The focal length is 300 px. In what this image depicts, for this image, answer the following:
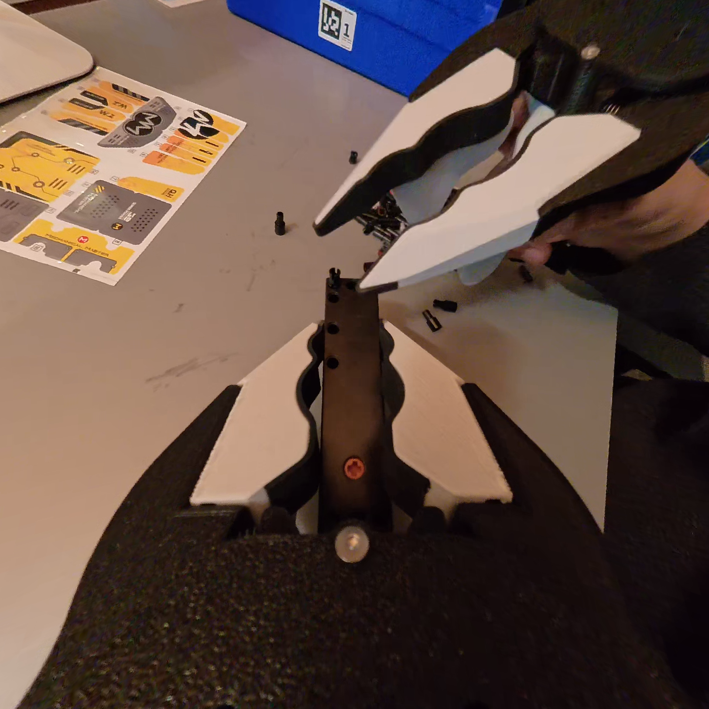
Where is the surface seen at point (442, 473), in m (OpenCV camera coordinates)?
(0.020, 0.027, 0.068)

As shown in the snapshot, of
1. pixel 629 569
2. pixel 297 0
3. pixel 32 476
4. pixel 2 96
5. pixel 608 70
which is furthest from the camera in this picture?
pixel 297 0

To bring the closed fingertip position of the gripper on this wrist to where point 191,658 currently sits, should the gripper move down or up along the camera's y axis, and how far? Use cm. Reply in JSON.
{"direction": "down", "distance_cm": 5.5}

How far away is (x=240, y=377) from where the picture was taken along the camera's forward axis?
0.548ft

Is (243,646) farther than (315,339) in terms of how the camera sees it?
No

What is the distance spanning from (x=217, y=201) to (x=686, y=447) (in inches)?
13.89

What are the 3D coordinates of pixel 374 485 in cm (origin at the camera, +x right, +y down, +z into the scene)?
(0.7, 4.6, 10.4)

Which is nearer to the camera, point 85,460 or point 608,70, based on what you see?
point 608,70

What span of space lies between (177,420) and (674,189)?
0.856 feet

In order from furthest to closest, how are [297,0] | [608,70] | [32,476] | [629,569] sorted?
[297,0] → [629,569] → [32,476] → [608,70]

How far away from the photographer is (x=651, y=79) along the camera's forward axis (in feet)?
0.32

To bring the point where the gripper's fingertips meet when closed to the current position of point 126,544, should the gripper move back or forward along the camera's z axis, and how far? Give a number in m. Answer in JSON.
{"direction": "back", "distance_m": 0.098}

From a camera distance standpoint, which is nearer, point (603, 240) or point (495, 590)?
point (495, 590)

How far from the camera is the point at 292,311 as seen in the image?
7.57 inches

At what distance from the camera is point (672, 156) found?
9.2 centimetres

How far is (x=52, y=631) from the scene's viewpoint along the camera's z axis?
0.364 ft

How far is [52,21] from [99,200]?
22.9 centimetres

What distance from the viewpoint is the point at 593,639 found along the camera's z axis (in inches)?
1.65

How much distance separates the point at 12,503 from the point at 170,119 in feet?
0.92

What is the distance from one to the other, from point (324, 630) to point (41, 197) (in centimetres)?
27.9

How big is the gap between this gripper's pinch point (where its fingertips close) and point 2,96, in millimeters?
306

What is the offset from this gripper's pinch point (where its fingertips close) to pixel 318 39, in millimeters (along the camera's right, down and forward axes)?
(-40, -338, 180)

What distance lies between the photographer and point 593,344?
0.24m

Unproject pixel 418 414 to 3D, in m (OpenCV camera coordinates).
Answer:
(0.018, 0.017, 0.084)

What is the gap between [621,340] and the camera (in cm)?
32.7

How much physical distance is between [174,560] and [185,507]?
1.0 centimetres

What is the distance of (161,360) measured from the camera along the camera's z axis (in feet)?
0.53
